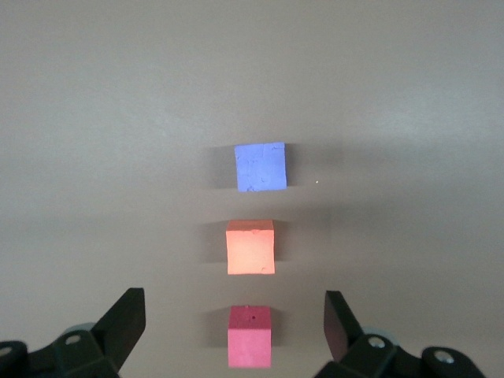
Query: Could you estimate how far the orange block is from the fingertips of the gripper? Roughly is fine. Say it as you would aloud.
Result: twenty-three centimetres
